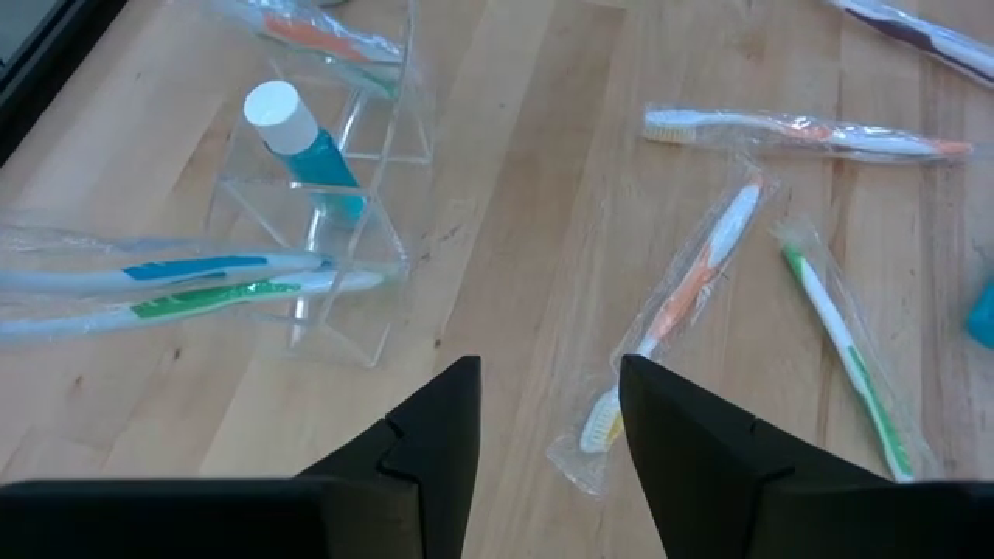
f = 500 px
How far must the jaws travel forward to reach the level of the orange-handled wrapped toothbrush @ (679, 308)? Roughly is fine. Approx. 14 cm
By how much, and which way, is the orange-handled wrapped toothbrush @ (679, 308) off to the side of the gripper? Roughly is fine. Right 8 cm
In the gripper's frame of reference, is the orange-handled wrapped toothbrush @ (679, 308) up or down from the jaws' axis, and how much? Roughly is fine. Down 5 cm
